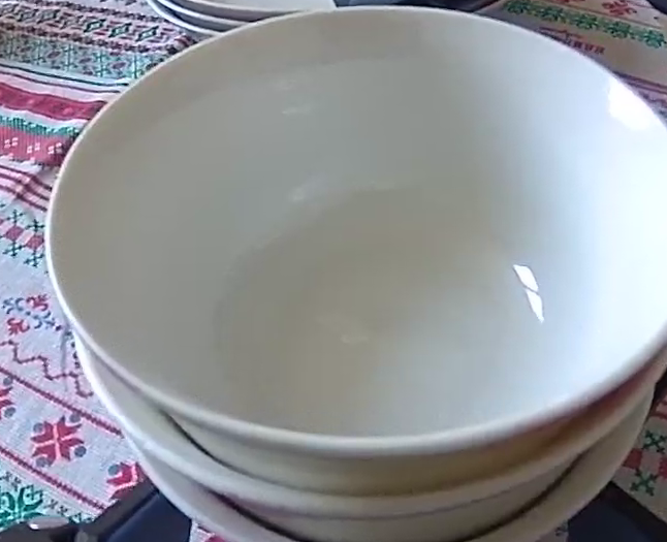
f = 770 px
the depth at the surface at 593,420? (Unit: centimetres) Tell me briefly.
Around 9.5 cm.

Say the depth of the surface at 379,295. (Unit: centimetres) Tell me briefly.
Depth: 15.6 cm.

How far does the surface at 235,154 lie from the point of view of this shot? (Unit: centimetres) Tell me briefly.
Around 15.6 cm.

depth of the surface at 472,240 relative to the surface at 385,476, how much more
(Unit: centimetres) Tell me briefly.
Looks like 6.7 cm.

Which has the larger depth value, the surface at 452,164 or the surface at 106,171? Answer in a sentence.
The surface at 452,164 is more distant.

